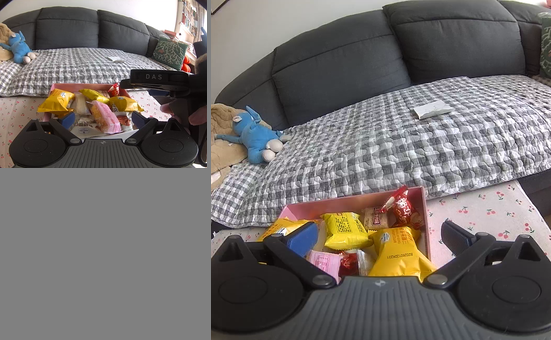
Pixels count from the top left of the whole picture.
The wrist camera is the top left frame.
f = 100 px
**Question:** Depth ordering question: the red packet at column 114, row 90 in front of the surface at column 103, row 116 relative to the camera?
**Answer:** No

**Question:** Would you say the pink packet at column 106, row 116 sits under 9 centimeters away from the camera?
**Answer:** No

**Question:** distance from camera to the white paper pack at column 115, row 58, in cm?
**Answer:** Roughly 51.8 centimeters.

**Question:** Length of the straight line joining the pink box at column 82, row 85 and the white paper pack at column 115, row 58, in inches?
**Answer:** They're about 11.2 inches apart.

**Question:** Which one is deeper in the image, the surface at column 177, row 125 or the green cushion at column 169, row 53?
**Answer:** My answer is the green cushion at column 169, row 53.

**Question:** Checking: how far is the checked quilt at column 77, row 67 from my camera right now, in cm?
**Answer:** Estimated at 38.8 centimeters.

